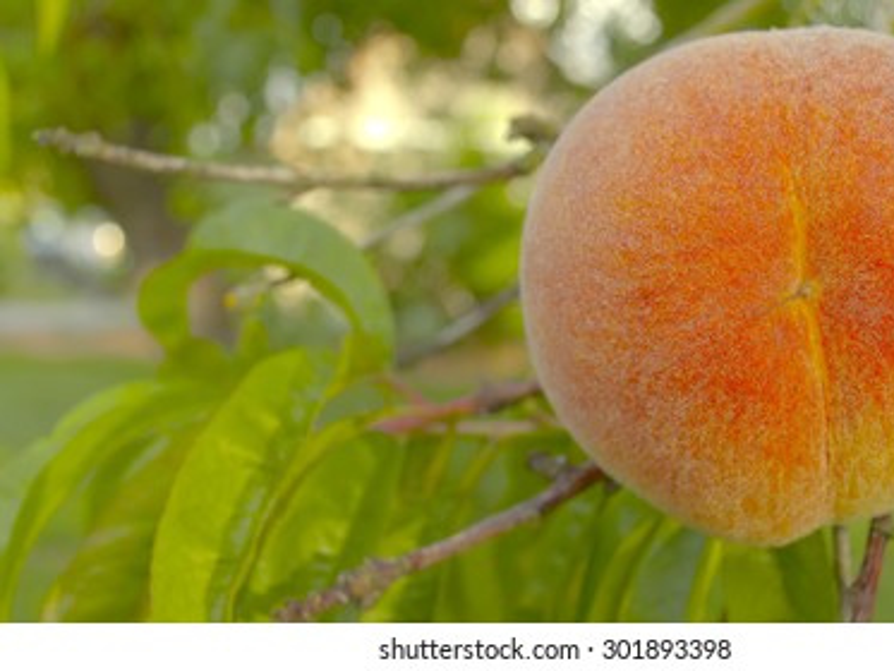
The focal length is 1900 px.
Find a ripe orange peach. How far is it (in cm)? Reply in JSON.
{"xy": [784, 279], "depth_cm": 26.4}
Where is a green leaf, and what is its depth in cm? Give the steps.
Position in the image: (231, 487)
Edges: (168, 619), (298, 351)
Span in the image = √((298 − 168)² + (619 − 351)²) = 298 px
Real span ≈ 4.6 cm
Distance from the camera = focal length × real span / span in the image = 1900 × 4.6 / 298 = 29.3 cm
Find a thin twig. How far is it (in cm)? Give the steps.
Position in the image: (274, 171)
Edges: (34, 137), (528, 171)
Span in the image = √((528 − 34)² + (171 − 137)²) = 495 px
Real span ≈ 8.6 cm
Distance from the camera = focal length × real span / span in the image = 1900 × 8.6 / 495 = 33.0 cm
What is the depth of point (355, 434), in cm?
31.3
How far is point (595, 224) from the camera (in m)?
0.27
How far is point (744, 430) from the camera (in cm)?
26.7
